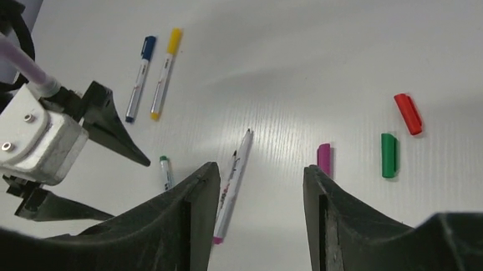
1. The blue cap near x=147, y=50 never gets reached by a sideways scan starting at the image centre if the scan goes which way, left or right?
Right.
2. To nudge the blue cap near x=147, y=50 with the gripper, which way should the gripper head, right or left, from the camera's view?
Left.
